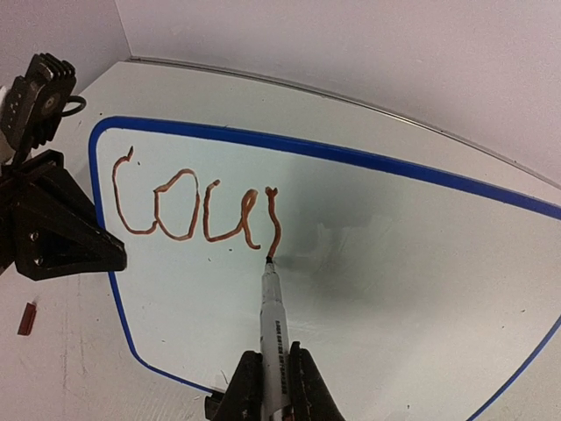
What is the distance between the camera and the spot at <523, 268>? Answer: Maybe 5 inches.
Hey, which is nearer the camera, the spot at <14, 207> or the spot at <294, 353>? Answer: The spot at <294, 353> is nearer.
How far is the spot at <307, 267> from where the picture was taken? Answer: Around 6 inches.
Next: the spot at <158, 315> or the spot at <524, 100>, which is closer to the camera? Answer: Going with the spot at <158, 315>.
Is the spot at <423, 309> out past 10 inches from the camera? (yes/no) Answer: No
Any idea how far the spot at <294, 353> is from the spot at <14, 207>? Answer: They're about 7 inches apart.
